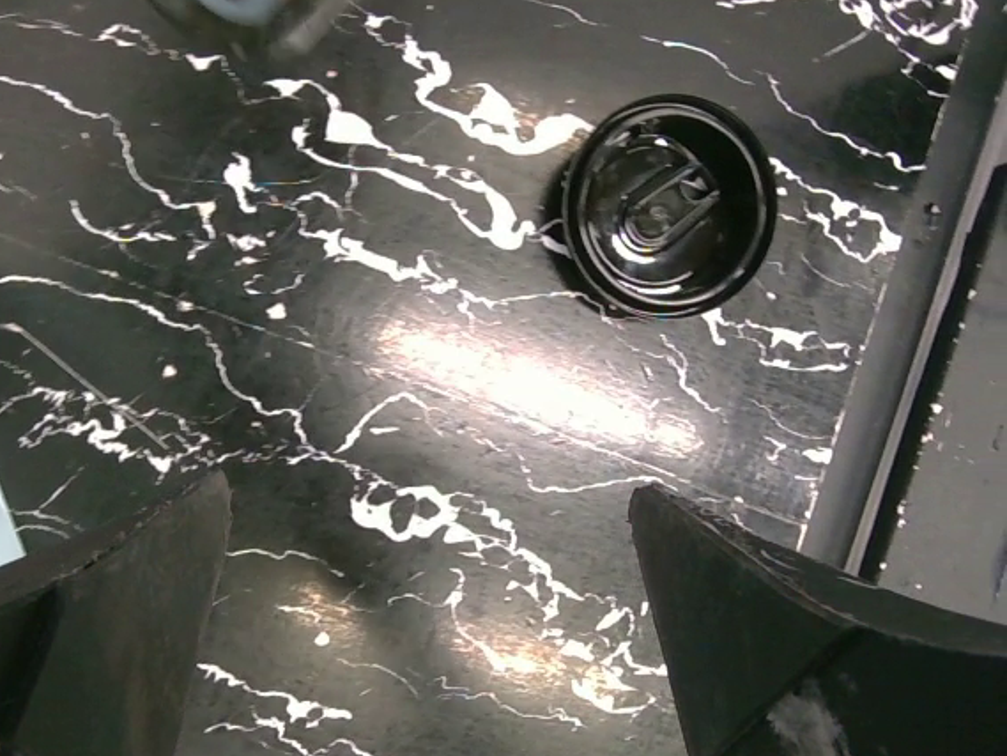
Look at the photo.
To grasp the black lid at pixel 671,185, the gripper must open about 87 mm.
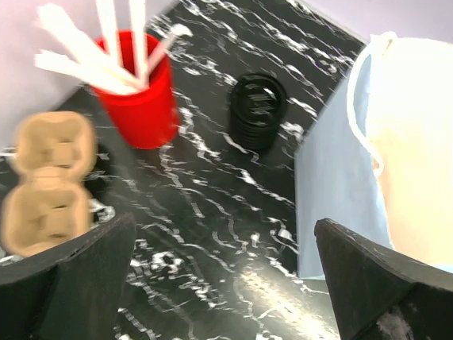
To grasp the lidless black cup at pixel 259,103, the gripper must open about 84 mm.
